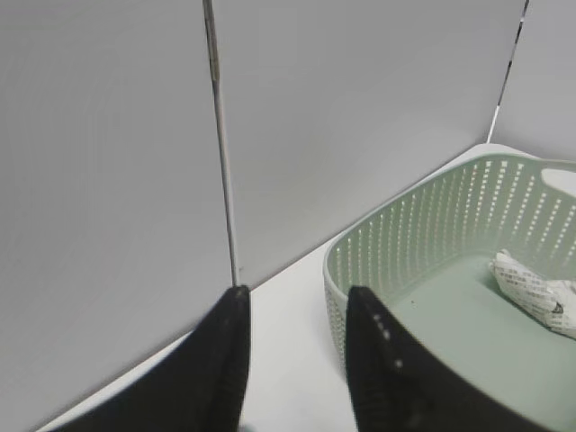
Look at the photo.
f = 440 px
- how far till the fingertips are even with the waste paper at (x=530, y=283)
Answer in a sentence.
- The approach depth from the fingertips to the waste paper at (x=530, y=283) is about 25.1cm.
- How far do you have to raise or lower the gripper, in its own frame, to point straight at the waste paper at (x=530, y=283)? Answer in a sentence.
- The up/down move of the end effector in its own frame that lines it up with the waste paper at (x=530, y=283) is 13.9cm down.
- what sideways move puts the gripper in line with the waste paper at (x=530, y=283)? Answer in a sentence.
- The horizontal offset in the image from the tool tip to the waste paper at (x=530, y=283) is 21.4cm right.
